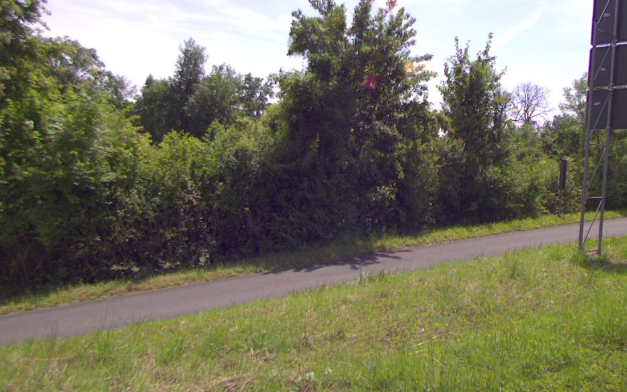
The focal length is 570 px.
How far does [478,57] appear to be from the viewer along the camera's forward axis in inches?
718

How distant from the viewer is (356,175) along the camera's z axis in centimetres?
1470

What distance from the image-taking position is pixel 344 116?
14.4 metres

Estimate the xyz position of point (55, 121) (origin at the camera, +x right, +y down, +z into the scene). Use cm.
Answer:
(-509, -142, 1147)

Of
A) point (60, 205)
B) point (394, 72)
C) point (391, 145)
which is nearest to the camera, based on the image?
point (60, 205)

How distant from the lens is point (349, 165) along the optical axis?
1490 cm

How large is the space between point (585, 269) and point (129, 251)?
28.8 ft

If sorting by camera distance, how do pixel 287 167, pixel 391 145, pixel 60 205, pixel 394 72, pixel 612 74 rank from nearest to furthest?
pixel 612 74 → pixel 60 205 → pixel 287 167 → pixel 394 72 → pixel 391 145

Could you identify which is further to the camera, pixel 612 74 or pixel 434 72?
pixel 434 72

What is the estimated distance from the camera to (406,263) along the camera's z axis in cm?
1173

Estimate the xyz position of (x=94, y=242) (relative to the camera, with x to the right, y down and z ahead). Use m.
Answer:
(-4.26, 0.87, 11.39)

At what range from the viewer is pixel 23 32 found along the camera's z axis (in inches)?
499

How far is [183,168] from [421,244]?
593cm

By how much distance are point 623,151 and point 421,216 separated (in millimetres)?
11646

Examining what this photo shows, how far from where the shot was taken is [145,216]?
39.6ft

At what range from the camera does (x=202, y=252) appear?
1205cm

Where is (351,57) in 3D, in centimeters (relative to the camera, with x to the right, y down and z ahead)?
(98, -343, 1435)

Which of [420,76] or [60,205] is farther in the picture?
[420,76]

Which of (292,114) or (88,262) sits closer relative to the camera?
(88,262)

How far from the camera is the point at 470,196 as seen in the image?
18255 mm

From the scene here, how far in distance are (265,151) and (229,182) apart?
5.22 ft

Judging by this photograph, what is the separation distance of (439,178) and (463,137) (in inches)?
127

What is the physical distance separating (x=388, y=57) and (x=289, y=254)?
548 centimetres
